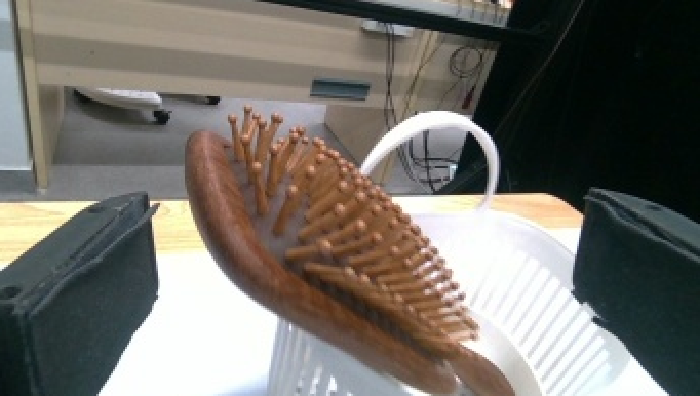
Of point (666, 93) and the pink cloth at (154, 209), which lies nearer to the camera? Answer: The camera can't see the pink cloth from here.
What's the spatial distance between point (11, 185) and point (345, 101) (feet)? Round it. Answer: 3 ft
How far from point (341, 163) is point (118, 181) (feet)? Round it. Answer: 5 ft
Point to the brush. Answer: (294, 243)
